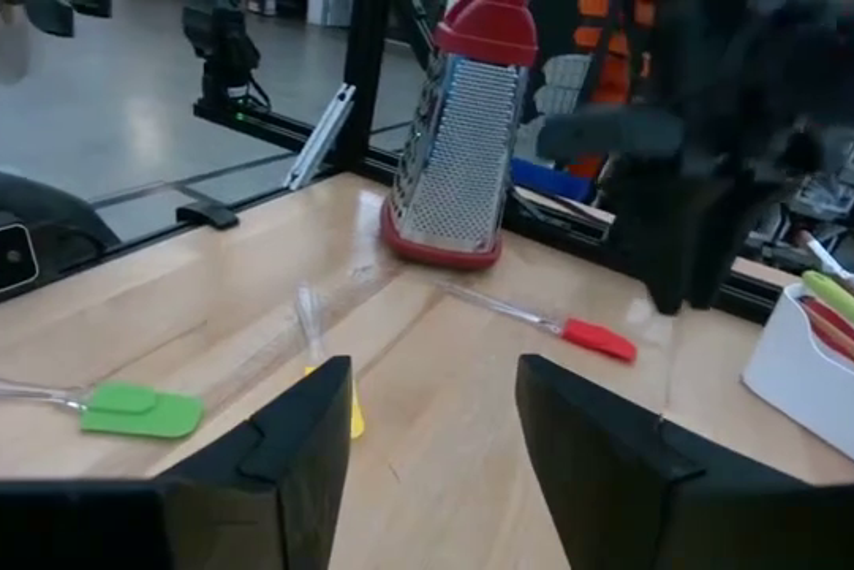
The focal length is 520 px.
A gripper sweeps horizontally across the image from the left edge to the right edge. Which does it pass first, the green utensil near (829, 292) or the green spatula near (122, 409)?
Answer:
The green spatula.
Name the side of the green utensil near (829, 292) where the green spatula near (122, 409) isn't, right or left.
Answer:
Right.
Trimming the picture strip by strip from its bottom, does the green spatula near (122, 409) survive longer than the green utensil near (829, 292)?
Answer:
No.
